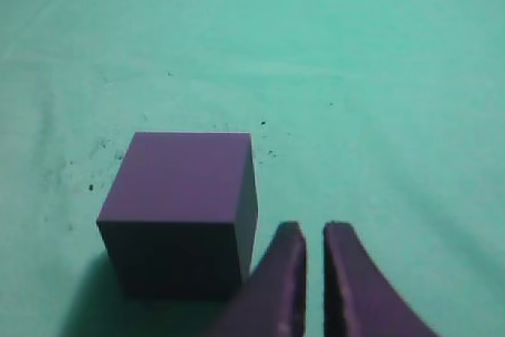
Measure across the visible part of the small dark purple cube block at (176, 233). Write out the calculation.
True size: about 7.4 cm
Opposite edges: (176, 299), (178, 133)
Apparent size = sqrt((178 - 176)^2 + (299 - 133)^2) = 166 px
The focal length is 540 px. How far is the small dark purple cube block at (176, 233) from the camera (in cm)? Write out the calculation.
Depth = focal length * true size / apparent size = 540 * 7.4 / 166 = 24.1 cm
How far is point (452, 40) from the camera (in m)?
0.420
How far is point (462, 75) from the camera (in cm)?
38.3
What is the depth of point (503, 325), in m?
0.237
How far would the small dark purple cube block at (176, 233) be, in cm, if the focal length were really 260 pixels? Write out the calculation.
Depth = focal length * true size / apparent size = 260 * 7.4 / 166 = 11.6 cm
